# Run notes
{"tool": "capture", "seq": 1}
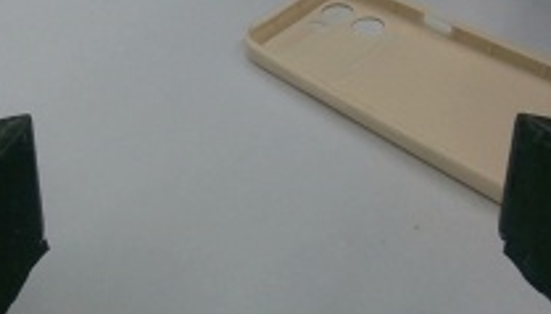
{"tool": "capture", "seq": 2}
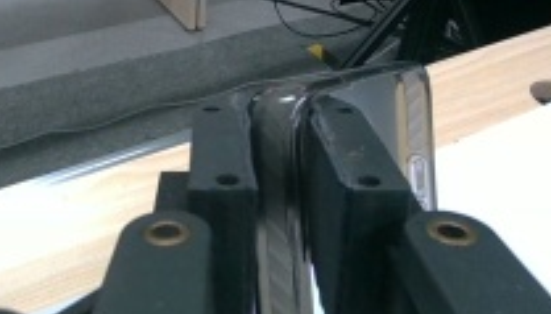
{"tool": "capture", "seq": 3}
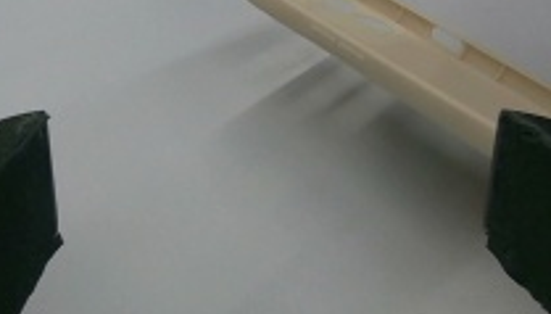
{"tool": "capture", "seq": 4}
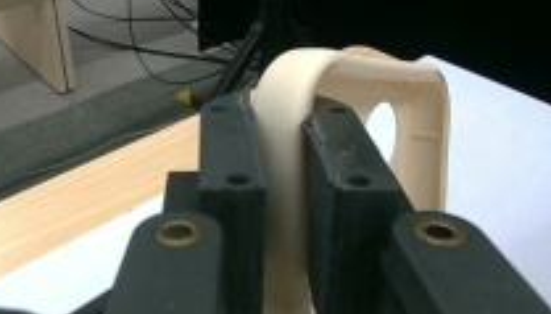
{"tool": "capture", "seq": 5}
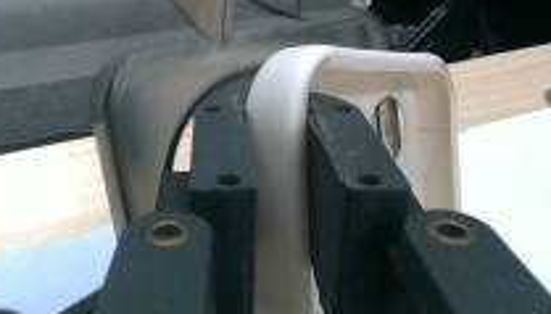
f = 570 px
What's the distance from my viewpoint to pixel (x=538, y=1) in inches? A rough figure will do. That's 53 in.
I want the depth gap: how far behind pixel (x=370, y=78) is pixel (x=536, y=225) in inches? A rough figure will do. By about 8 in.
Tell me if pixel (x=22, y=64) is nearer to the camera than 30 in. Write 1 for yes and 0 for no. 0
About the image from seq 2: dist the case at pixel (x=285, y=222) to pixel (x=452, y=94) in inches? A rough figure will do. Around 16 in.
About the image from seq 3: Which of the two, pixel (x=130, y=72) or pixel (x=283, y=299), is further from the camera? Probably pixel (x=130, y=72).
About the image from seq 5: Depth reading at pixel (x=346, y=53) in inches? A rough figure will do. Roughly 5 in.
